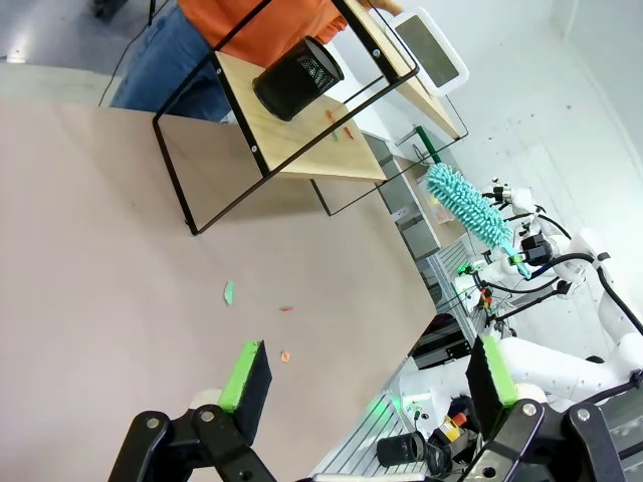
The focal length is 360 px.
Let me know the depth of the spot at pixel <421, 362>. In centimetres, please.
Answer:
199.7 centimetres
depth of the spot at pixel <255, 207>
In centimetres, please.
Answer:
64.2 centimetres
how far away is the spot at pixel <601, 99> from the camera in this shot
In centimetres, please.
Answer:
275.7 centimetres
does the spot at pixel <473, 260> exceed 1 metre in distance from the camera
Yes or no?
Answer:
yes
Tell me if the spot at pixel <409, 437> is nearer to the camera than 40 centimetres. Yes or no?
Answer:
no
